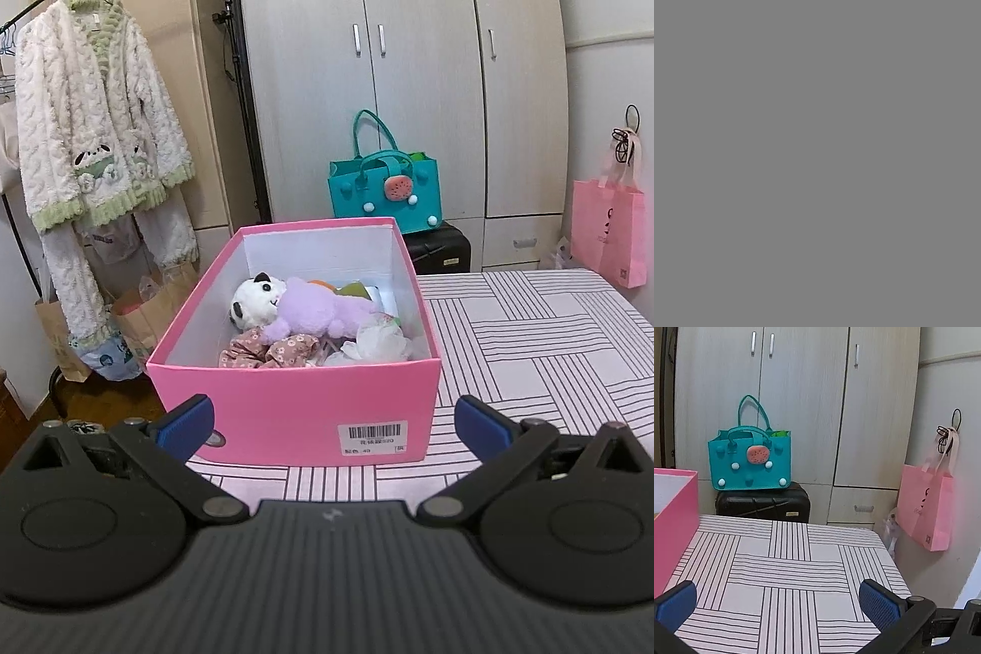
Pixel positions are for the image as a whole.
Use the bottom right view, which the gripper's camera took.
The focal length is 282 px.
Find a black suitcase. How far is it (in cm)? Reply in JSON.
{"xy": [762, 503], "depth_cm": 103.3}
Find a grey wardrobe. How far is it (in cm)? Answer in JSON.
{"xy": [800, 355], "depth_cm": 99.6}
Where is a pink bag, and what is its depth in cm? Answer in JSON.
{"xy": [928, 509], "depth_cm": 90.2}
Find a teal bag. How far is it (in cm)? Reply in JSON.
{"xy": [749, 462], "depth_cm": 97.8}
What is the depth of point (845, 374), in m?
1.041
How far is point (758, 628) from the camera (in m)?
0.326
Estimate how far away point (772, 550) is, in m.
0.488
